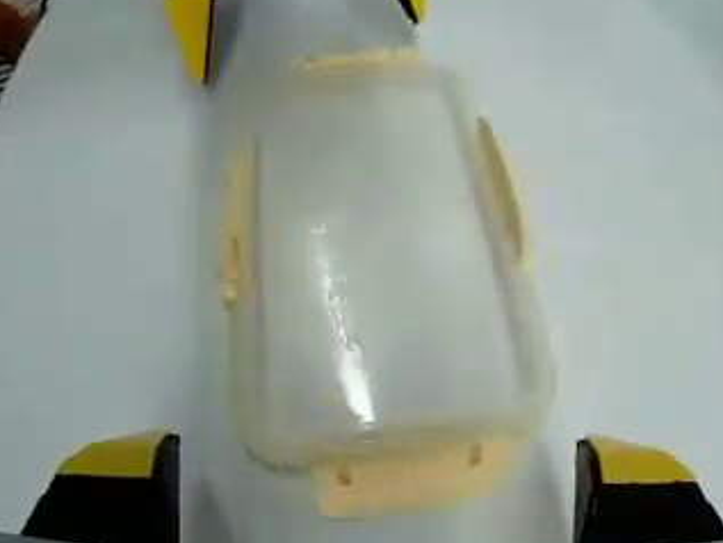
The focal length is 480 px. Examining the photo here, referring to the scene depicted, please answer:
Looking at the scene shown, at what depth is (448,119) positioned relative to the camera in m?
0.217

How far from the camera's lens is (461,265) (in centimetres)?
18.3

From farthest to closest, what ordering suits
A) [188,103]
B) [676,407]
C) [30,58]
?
[30,58], [188,103], [676,407]

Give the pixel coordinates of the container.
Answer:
(382, 270)

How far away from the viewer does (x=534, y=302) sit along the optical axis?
0.177m

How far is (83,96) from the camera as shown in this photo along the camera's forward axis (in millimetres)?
230

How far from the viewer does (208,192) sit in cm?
19.9

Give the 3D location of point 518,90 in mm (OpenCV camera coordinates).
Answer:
(82, -93, 228)

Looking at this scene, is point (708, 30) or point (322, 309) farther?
point (708, 30)

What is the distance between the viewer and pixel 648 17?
0.896 feet

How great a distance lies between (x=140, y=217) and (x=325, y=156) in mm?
86

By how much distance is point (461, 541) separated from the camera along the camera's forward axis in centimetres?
13.9

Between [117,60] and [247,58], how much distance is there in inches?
3.36

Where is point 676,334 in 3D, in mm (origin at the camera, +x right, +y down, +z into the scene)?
(130, 29, 169)

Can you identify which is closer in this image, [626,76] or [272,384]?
[272,384]

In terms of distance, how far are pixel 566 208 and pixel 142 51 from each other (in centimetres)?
24.8

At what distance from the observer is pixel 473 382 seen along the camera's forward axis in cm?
16.3

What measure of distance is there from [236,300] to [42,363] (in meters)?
0.088
